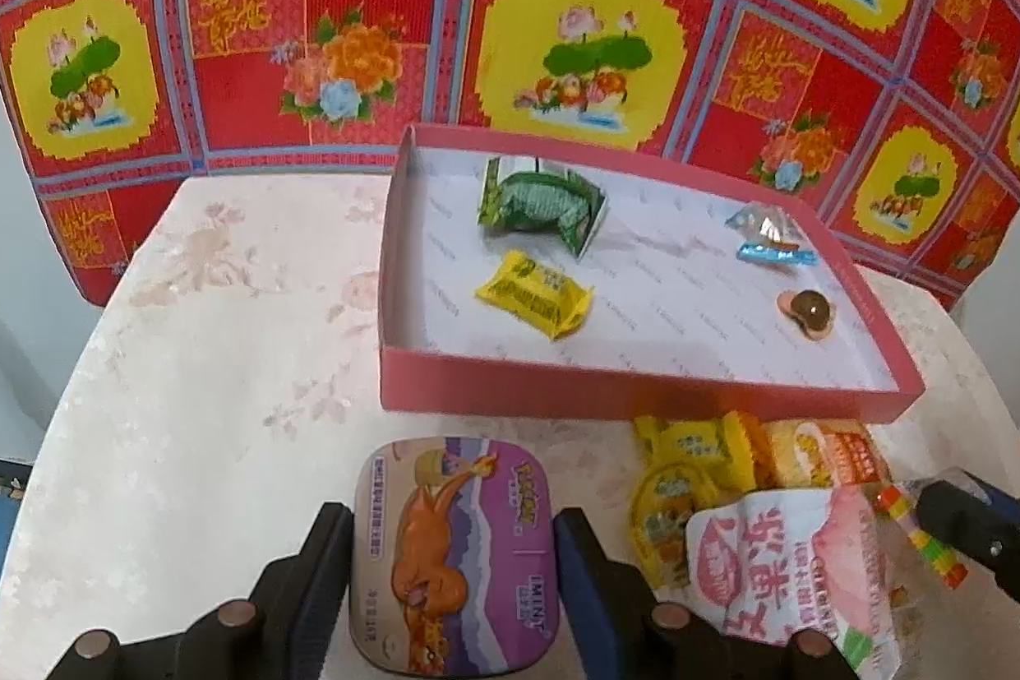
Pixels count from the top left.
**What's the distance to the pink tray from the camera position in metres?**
0.168 metres

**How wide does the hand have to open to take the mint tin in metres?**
0.045 metres

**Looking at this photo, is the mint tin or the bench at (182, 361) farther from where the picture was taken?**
The bench

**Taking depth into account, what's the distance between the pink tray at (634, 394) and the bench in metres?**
0.171 metres

